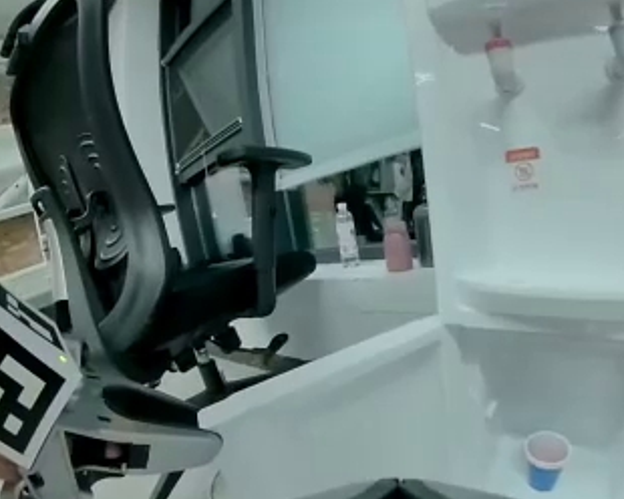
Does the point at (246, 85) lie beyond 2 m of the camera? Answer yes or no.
no
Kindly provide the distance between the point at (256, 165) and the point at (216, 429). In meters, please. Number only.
0.505
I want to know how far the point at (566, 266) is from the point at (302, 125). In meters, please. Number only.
1.240
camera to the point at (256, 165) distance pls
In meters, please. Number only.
0.628
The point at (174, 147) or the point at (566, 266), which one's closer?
point at (566, 266)
